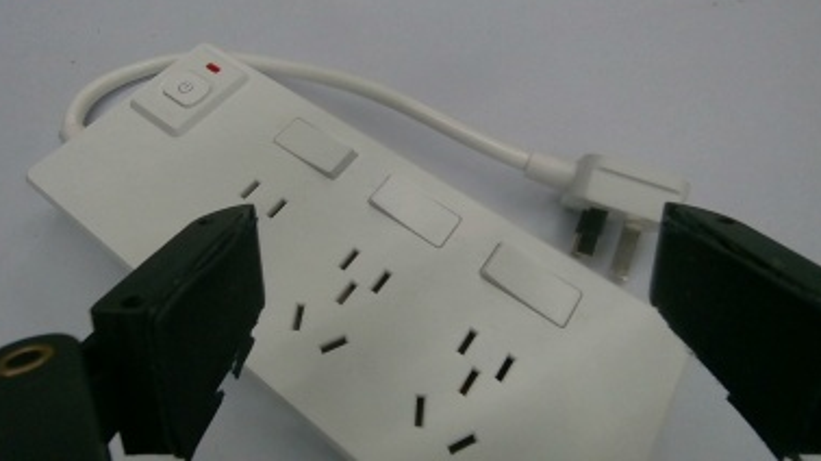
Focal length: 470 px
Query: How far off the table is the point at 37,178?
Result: about 2.6 cm
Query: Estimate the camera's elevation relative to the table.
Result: about 16.4 cm
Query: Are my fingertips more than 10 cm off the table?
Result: nope
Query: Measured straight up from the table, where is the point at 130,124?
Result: about 2.5 cm
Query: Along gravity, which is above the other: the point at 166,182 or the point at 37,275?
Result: the point at 166,182
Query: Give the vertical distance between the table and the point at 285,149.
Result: about 2.5 cm
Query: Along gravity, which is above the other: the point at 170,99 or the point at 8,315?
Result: the point at 170,99
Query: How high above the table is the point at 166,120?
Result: about 2.8 cm
